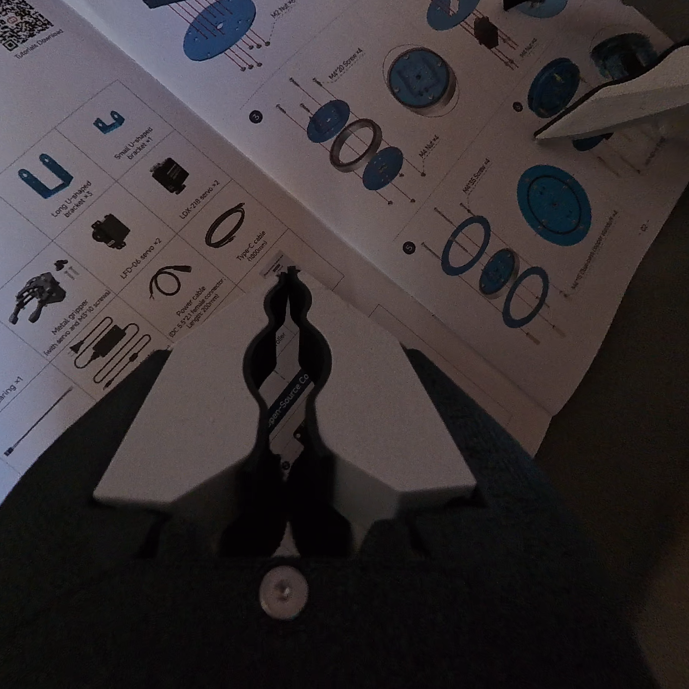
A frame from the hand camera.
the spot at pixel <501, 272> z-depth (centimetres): 18
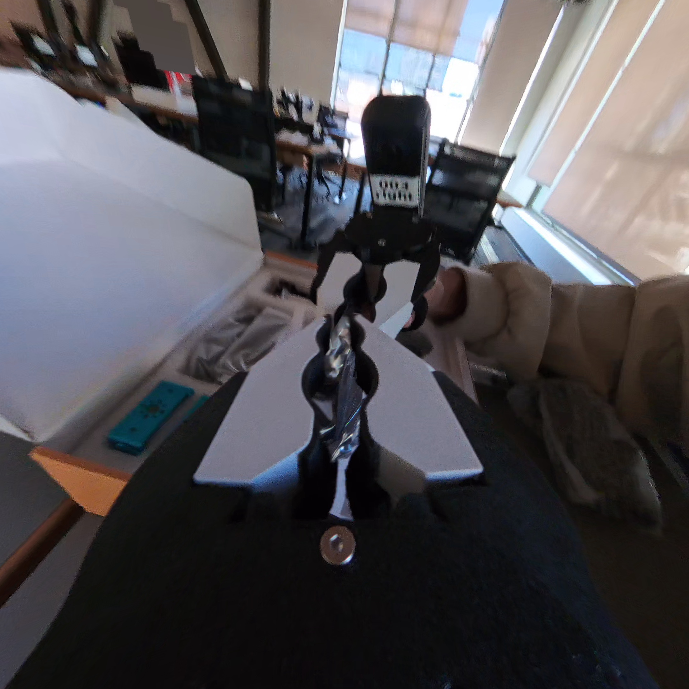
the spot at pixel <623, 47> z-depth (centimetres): 296
